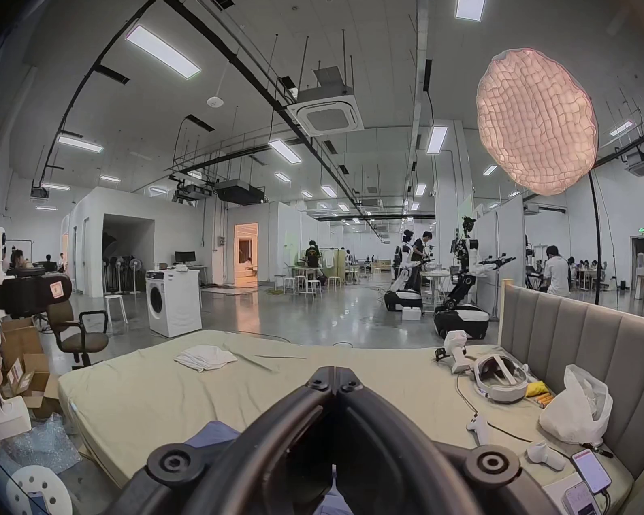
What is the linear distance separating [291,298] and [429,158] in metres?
6.313

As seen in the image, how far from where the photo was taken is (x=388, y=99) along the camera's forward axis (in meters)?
4.993

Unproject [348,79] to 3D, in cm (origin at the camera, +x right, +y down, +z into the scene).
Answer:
(55.3, -419.4, 435.5)

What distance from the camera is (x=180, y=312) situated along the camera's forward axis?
8.381 feet

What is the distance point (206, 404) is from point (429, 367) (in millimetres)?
946

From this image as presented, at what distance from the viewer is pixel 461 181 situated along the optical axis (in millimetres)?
5514

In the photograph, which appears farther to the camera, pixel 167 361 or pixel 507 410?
pixel 167 361

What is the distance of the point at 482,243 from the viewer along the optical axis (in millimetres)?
3569

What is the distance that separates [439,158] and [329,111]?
4.254 meters

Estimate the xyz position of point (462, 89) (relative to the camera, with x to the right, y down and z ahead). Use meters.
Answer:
(3.374, -4.269, 4.002)

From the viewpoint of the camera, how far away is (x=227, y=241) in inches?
325.96

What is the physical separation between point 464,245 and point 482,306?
6.234ft

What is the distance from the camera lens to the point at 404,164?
8.285m

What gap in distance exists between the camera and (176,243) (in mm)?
7062

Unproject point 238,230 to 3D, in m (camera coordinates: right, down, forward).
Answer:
(-3.147, -1.016, 8.337)

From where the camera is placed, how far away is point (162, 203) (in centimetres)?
659.0

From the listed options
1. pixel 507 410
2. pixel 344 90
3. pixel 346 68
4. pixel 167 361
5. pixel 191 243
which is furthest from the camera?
pixel 191 243

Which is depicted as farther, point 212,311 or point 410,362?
point 212,311

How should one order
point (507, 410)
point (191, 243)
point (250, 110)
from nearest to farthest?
point (507, 410), point (250, 110), point (191, 243)

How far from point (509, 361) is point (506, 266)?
2630 mm

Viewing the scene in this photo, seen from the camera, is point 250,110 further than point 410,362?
Yes

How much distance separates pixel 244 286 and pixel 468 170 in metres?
8.129

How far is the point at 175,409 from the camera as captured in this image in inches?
22.02
